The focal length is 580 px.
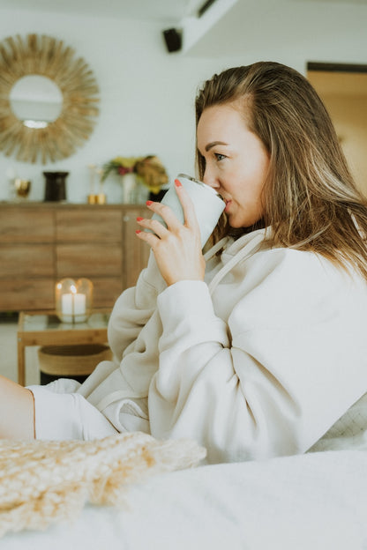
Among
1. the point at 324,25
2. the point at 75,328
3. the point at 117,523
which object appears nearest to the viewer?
the point at 117,523

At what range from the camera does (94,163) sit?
5609 mm

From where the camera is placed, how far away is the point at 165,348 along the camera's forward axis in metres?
0.96

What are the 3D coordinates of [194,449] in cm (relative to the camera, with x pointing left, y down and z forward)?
(-1, 21, 68)

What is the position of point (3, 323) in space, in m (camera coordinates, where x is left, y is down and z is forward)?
(1.54, 0.42, 4.98)

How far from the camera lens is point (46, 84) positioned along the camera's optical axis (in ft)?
17.9

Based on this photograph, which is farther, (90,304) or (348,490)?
(90,304)

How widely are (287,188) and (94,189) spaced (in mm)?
4671

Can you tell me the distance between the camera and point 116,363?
4.29ft

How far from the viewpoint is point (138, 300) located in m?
1.35

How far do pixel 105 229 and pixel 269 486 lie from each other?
15.2 ft

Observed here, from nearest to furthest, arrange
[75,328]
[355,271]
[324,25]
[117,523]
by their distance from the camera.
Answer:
[117,523] < [355,271] < [75,328] < [324,25]

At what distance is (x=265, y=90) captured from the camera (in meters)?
1.16

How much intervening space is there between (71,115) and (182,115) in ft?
3.49

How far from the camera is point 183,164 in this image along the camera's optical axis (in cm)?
579

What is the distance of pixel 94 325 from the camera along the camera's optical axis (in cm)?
270

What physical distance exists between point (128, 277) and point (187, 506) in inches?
184

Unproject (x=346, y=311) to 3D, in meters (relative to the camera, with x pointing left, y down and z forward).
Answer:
(-0.24, 0.05, 0.87)

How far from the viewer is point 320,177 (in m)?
1.12

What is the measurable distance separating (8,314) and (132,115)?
222 centimetres

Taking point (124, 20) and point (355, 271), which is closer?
point (355, 271)

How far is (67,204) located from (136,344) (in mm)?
4015

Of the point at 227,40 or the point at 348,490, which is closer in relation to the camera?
the point at 348,490
